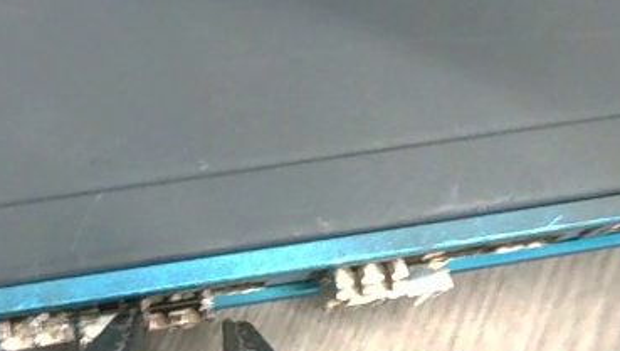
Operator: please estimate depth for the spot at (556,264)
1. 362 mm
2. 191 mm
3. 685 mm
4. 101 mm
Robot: 2
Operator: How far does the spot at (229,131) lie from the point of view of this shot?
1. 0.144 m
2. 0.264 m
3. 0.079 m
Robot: 1
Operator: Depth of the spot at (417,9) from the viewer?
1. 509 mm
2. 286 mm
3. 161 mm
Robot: 3
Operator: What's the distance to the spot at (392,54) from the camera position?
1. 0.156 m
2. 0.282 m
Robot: 1
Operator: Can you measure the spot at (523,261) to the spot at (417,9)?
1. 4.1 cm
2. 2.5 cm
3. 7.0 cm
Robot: 3
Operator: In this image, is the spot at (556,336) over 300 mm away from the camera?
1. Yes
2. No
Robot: 2
